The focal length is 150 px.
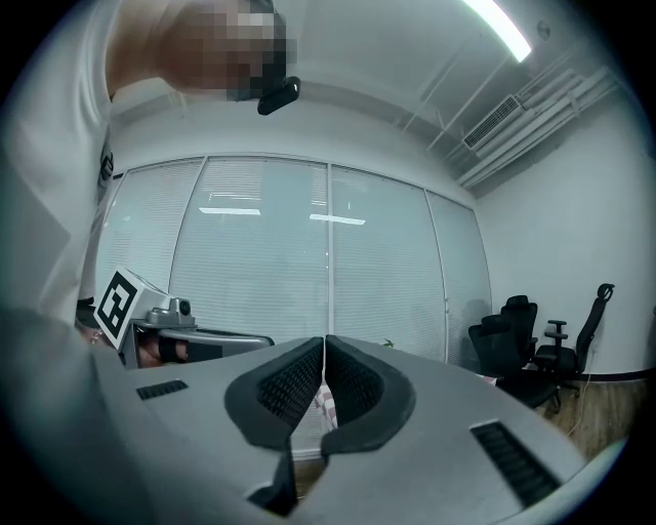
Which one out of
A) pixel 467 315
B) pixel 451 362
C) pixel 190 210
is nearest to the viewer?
pixel 190 210

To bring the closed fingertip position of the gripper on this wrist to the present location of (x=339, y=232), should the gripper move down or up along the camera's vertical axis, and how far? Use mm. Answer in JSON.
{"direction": "up", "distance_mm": 254}

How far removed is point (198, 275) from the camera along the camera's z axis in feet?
2.672

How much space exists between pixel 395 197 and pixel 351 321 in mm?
1191

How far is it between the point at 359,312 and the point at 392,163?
1.578 metres

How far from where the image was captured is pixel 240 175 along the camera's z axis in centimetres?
103.5

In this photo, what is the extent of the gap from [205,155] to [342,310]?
1.702 metres

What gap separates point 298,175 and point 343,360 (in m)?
1.324

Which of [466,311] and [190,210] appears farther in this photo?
[466,311]

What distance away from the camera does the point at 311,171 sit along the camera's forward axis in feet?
3.915

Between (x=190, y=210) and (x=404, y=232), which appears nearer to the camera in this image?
(x=190, y=210)

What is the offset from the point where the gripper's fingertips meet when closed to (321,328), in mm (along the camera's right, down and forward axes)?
(-31, 383, 824)

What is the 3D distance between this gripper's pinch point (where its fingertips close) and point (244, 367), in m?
0.058

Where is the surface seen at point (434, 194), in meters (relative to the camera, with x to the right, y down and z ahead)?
(1.292, -0.792, 1.579)

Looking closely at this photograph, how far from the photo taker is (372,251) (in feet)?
3.774

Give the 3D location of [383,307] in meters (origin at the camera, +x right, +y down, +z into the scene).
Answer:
(0.412, 0.346, 1.066)

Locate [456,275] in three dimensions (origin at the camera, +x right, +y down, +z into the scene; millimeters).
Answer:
(1360, 165, 1350)

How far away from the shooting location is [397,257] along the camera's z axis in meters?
1.195

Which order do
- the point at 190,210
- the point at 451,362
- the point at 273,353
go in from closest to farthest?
the point at 273,353 < the point at 190,210 < the point at 451,362

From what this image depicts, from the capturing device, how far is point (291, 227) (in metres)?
1.037

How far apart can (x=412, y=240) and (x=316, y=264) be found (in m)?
0.904

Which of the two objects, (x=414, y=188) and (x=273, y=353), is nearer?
(x=273, y=353)

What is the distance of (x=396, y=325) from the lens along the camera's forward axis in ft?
3.461

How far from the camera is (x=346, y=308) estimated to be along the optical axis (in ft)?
3.290

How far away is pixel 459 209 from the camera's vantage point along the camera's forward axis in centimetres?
168.9

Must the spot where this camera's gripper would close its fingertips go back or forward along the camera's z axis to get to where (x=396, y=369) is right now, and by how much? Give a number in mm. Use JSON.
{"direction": "back", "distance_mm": 48}

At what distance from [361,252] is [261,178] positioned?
95.2 centimetres
